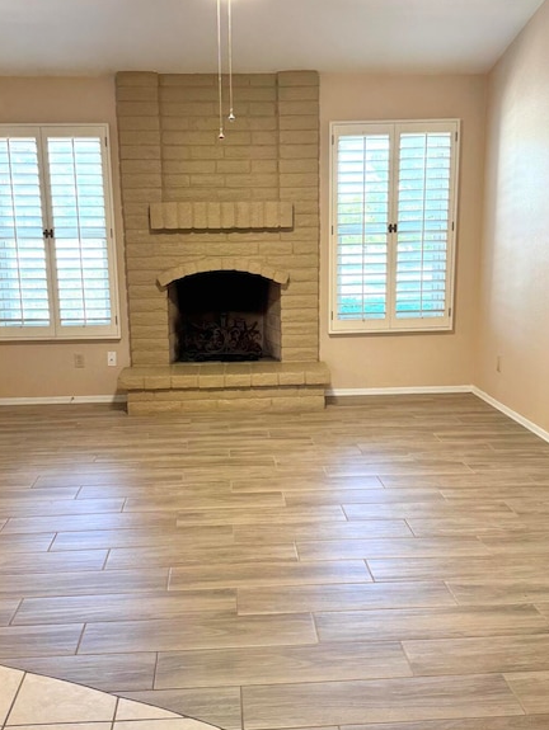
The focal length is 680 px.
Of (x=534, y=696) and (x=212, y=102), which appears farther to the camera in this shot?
(x=212, y=102)

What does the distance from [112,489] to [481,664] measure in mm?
2174

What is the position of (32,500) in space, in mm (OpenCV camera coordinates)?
(-1266, 710, 3538)

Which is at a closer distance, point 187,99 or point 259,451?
point 259,451

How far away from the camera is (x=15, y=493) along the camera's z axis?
12.0 ft

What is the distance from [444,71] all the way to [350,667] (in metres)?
4.67

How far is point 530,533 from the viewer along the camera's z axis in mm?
3083

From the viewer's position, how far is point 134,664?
2165mm

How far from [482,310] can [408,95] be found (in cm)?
180

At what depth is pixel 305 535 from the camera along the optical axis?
122 inches

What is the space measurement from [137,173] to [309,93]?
1469 mm

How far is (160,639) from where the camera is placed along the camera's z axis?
230cm

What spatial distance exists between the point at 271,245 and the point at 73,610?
358 cm

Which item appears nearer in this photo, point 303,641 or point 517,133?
point 303,641

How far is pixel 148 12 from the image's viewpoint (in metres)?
4.36

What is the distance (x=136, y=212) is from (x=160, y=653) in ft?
12.6

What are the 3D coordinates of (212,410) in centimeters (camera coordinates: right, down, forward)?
(-48, 35, 525)

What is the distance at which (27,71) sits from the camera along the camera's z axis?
509cm

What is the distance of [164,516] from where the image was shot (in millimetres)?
3307

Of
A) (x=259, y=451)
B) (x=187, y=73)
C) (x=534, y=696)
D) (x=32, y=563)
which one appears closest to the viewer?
(x=534, y=696)

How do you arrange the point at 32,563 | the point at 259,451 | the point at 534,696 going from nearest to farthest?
the point at 534,696 < the point at 32,563 < the point at 259,451

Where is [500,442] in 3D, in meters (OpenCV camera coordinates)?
(1.45, 0.50, 4.43)

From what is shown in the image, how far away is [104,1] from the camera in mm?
4228
